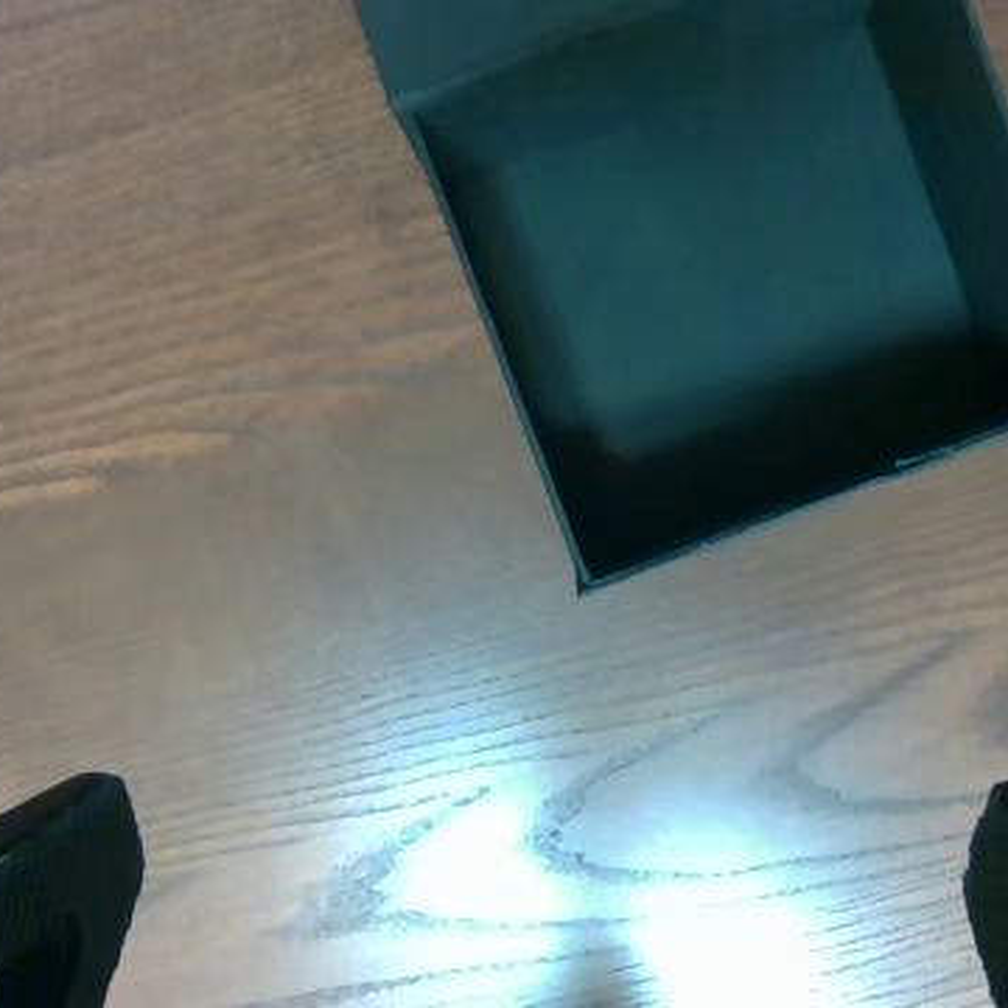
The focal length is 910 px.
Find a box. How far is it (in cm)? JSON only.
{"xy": [729, 177], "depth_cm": 38.9}
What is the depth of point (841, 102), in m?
0.39
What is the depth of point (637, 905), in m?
0.41
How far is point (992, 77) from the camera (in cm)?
30.8
